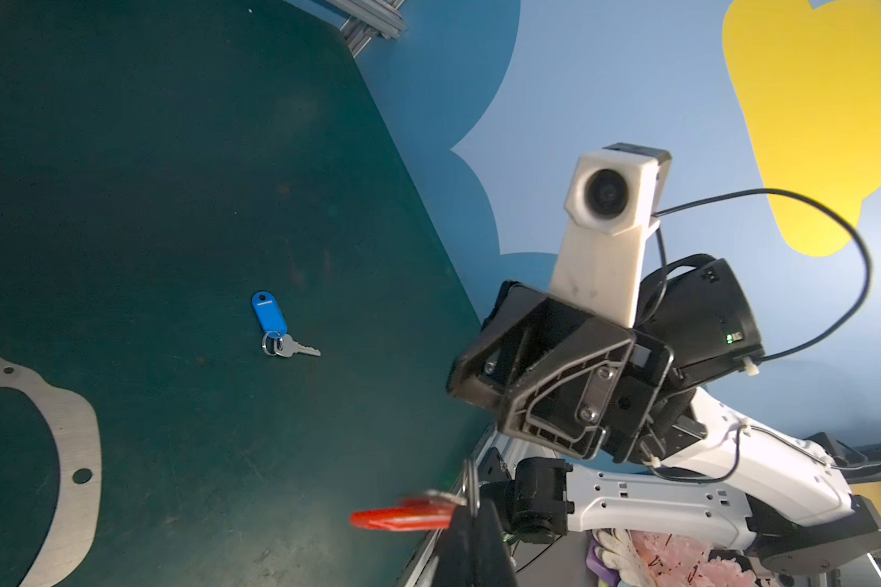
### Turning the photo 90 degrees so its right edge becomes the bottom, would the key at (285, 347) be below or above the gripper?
above

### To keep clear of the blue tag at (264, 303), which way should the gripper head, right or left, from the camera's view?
right

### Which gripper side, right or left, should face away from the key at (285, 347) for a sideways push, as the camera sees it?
right

